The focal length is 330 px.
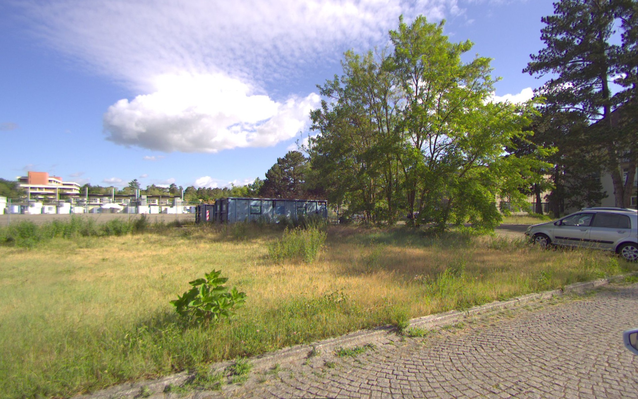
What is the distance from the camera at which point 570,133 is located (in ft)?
89.6

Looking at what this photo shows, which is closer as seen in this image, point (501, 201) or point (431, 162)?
point (501, 201)

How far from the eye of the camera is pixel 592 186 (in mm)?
48947

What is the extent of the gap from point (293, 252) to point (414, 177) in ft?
32.4

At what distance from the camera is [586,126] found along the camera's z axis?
26182 mm

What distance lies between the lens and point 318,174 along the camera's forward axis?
635 inches

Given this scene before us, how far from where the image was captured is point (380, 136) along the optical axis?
16335mm

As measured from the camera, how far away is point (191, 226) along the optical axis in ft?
50.7

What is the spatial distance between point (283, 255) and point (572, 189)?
5296 cm

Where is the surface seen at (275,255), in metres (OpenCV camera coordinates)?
(-1.19, 1.33, 8.48)

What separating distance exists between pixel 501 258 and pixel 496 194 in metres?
5.90

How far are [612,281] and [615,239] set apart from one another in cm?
449

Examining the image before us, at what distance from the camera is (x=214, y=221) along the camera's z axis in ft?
53.3

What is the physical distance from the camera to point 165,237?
12959mm

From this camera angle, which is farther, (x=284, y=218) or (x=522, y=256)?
(x=284, y=218)

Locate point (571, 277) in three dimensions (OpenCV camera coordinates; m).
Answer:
(5.36, 1.56, 7.01)

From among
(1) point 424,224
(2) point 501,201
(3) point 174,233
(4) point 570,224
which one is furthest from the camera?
(1) point 424,224

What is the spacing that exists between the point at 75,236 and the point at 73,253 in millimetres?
3115

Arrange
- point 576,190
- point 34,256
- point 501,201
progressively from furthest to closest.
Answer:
point 576,190, point 501,201, point 34,256

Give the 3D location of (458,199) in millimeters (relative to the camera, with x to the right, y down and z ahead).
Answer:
(5432, -106, 12954)

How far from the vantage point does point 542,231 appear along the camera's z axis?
12006mm

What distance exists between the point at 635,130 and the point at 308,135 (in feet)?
82.4
